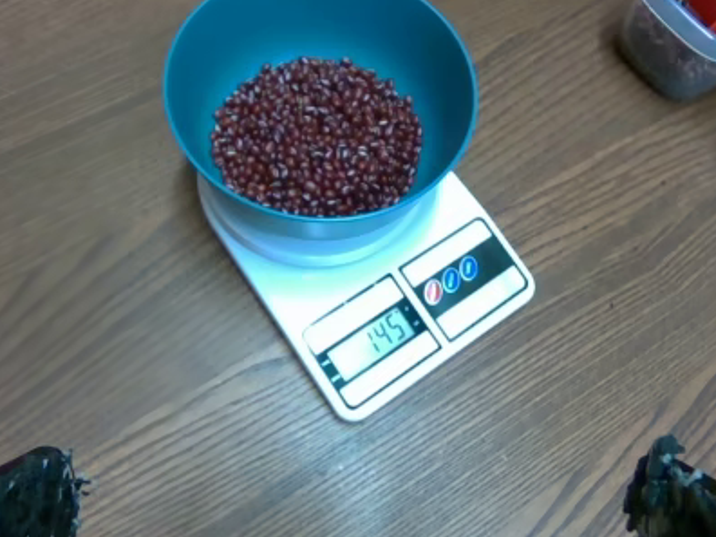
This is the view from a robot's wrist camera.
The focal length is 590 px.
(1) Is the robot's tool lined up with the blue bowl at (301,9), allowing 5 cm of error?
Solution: no
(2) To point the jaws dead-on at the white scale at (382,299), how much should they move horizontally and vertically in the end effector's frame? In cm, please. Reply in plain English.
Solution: Move 1.3 cm right and 9.7 cm down.
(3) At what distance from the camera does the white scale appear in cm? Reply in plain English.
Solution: The white scale sits about 35.6 cm away.
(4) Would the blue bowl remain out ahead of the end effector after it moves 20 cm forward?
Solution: yes
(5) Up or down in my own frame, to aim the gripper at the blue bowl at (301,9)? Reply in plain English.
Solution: The gripper should go up.
